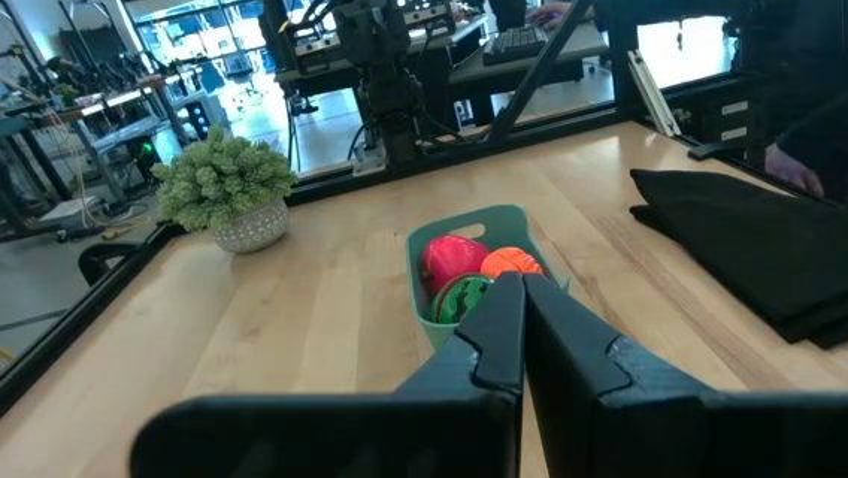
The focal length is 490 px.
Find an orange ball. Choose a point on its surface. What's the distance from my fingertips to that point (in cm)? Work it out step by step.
Where the fingertips would meet: pixel (526, 298), depth ≈ 11.0 cm
Orange ball: pixel (509, 259), depth ≈ 36.3 cm
Ahead = object depth - fingertip depth = 36.3 - 11.0 = 25.3 cm
Right of the fingertips ≈ 1.1 cm
Down from the fingertips ≈ 1.5 cm
Total distance = sqrt(ahead^2 + right^2 + down^2) = sqrt(25.3^2 + 1.1^2 + 1.5^2) = 25.4 cm
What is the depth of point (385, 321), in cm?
40.8
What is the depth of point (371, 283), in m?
0.47
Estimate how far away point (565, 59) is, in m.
1.03
